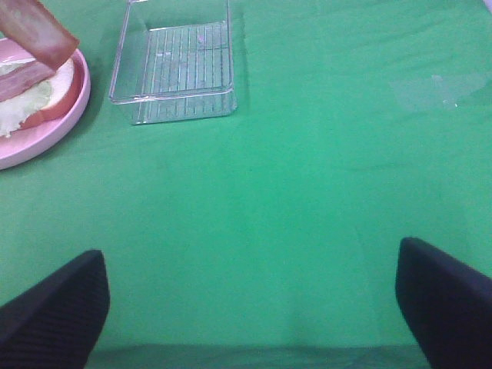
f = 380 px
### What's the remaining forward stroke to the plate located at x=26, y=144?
312 millimeters.

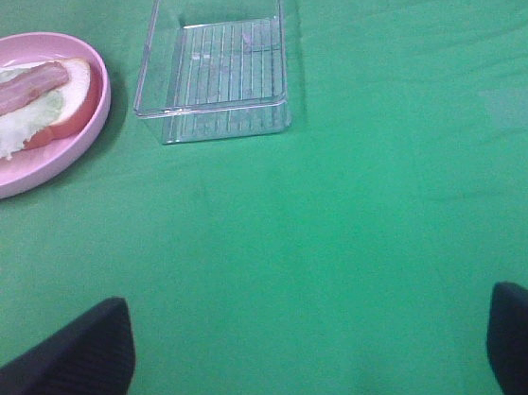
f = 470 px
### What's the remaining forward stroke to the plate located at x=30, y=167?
312 millimeters.

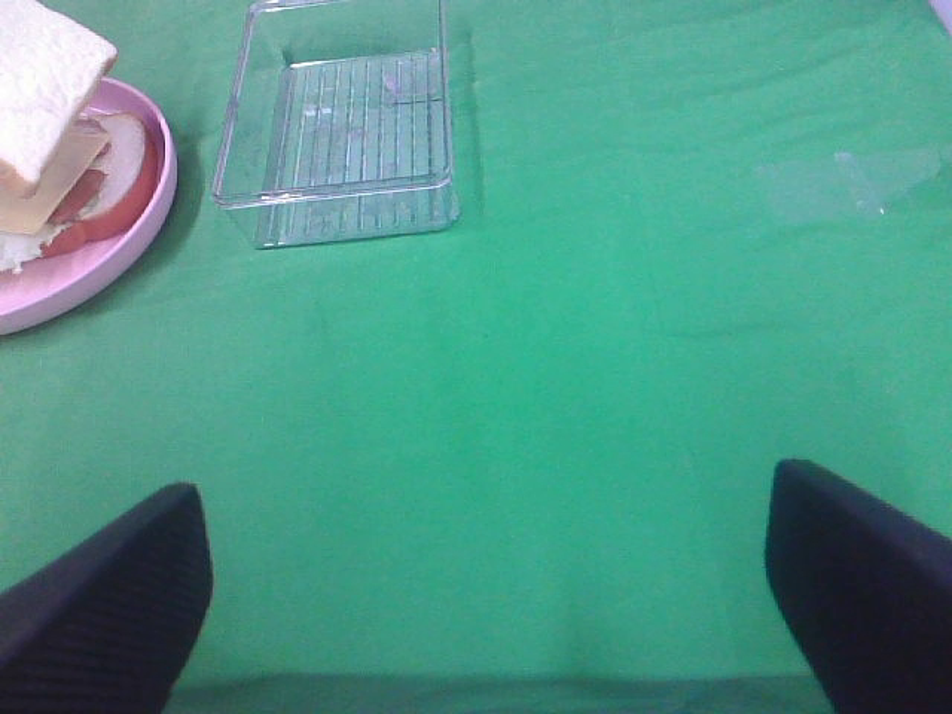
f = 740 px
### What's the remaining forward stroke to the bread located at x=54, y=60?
323 millimeters.

